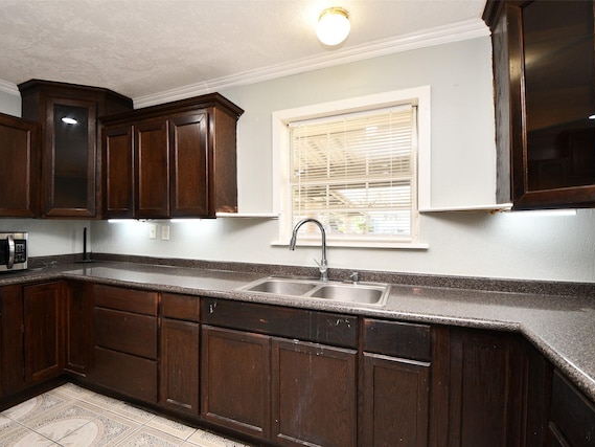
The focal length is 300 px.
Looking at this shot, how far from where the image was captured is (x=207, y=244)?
2556 millimetres

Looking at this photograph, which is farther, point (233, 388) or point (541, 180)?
point (233, 388)

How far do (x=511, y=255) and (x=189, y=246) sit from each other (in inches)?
92.8

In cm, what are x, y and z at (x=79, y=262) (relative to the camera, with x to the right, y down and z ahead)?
(-221, 39, 292)

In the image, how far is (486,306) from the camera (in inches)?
58.8

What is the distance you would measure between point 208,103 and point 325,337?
1.78 meters

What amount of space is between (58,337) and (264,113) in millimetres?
2408

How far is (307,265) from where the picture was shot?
2.23m

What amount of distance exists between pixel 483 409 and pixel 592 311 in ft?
2.21

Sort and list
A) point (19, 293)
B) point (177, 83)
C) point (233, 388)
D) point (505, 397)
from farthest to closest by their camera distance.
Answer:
point (177, 83) → point (19, 293) → point (233, 388) → point (505, 397)

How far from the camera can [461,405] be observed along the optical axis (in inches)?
53.2

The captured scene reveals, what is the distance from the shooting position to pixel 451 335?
136cm

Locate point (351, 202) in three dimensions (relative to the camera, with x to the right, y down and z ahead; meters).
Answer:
(0.39, -0.15, 2.21)

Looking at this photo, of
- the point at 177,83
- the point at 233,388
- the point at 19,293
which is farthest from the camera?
the point at 177,83

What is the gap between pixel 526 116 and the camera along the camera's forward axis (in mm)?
1375

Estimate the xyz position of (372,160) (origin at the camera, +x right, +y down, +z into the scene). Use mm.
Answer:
(530, -447, 2154)

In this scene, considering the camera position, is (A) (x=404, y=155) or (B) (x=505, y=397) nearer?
(B) (x=505, y=397)

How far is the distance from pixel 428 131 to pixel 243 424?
209cm

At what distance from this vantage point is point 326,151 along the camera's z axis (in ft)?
7.46

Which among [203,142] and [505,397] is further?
[203,142]

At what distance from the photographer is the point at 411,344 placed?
4.60 feet

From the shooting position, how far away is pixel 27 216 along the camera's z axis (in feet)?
7.76

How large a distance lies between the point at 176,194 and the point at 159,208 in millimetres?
196
